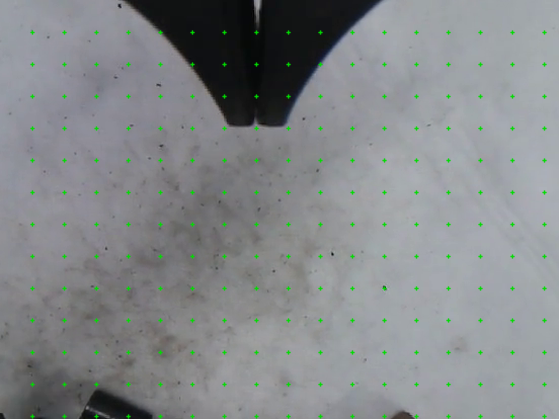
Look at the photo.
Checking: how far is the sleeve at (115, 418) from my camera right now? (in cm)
25.2 cm

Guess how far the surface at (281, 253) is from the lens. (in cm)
26.1 cm

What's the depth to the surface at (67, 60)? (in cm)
24.1 cm

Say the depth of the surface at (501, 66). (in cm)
25.7 cm

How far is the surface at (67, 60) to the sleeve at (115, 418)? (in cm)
17.9 cm

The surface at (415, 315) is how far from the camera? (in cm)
27.0 cm

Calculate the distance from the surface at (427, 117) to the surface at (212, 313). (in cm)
15.0 cm

